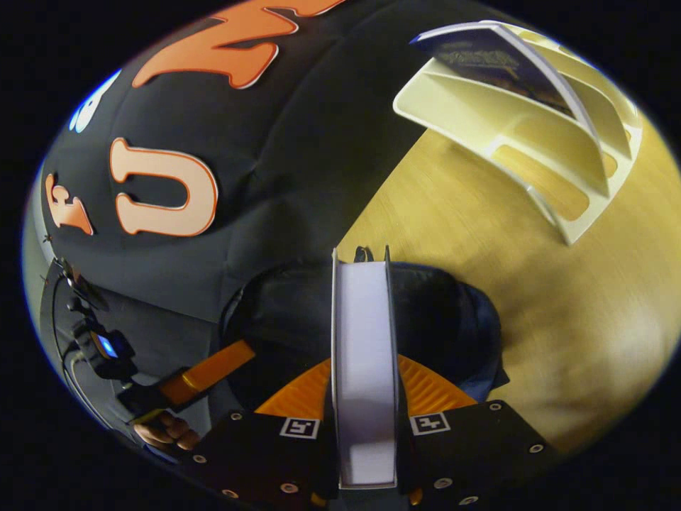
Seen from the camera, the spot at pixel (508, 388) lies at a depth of 7.1 inches.
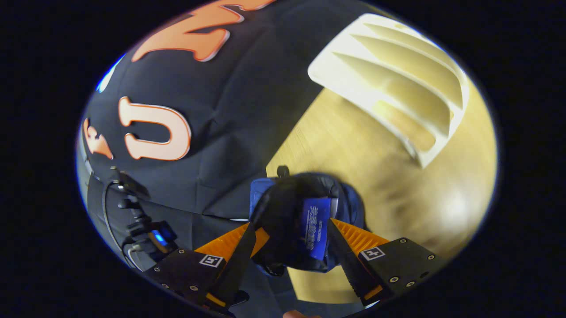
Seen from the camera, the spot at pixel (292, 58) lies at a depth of 11.4 inches.
